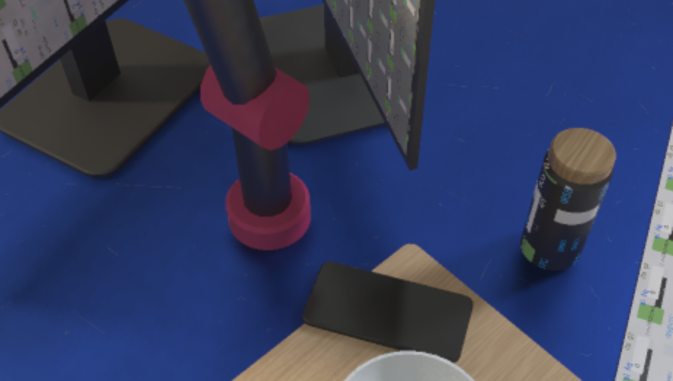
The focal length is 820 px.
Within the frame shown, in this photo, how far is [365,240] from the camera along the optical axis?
834 millimetres

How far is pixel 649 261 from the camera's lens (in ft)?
6.403

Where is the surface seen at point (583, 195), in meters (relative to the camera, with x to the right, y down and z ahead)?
(0.216, 0.005, 0.712)

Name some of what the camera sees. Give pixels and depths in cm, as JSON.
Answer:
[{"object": "jar", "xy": [567, 198], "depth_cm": 71.9}, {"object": "monitor", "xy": [368, 6], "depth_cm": 75.7}]

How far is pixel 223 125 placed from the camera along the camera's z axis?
0.940 metres

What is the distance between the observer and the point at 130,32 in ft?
3.373

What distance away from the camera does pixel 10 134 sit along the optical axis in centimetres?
92.2

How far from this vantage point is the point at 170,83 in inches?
38.18

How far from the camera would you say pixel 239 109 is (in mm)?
693

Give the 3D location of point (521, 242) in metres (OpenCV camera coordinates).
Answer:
(0.186, 0.052, 0.820)

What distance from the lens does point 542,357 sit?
74.5 cm
